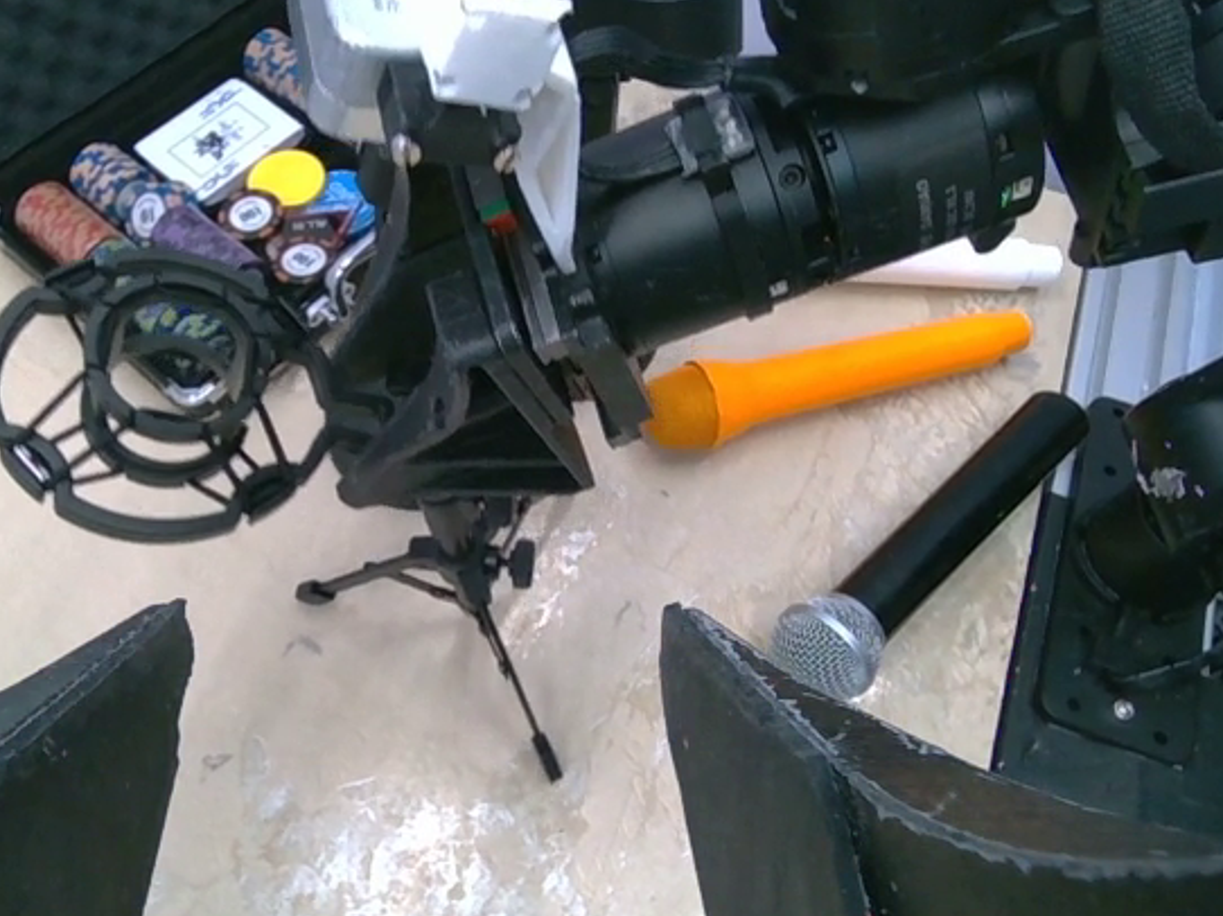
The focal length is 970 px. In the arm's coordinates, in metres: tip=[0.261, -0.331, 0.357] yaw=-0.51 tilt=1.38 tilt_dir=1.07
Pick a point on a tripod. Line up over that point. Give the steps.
Tripod: pixel (470, 553)
Where the gripper would land: (484, 902)
Gap right in the picture ≈ -0.002 m
Gap up in the picture ≈ 0.124 m
Picture right, in the arm's axes = (cos(yaw), sin(yaw)) = (cos(-0.51), sin(-0.51)) = (0.873, -0.488)
Picture up, in the arm's axes = (-sin(yaw), cos(yaw)) = (0.488, 0.873)
Move = gap right × picture right + gap up × picture up = -0.002 × (0.873, -0.488) + 0.124 × (0.488, 0.873) = (0.059, 0.109) m
New position = tip + move = (0.261, -0.331) + (0.059, 0.109) = (0.320, -0.222) m
Length of the move = √(0.059² + 0.109²) = 0.124 m
Lined up already (within 0.02 m)? 0.124 ≥ 0.02, so no
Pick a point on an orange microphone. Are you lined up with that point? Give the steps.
Orange microphone: pixel (716, 395)
Where the gripper would land: (484, 902)
Gap right in the picture ≈ 0.127 m
Gap up in the picture ≈ 0.240 m
Picture right, in the arm's axes = (cos(yaw), sin(yaw)) = (cos(-0.51), sin(-0.51)) = (0.873, -0.488)
Picture up, in the arm's axes = (-sin(yaw), cos(yaw)) = (0.488, 0.873)
Move = gap right × picture right + gap up × picture up = 0.127 × (0.873, -0.488) + 0.240 × (0.488, 0.873) = (0.228, 0.148) m
New position = tip + move = (0.261, -0.331) + (0.228, 0.148) = (0.489, -0.183) m
Length of the move = √(0.228² + 0.148²) = 0.272 m
Lined up (within 0.02 m)? 0.272 ≥ 0.02, so no
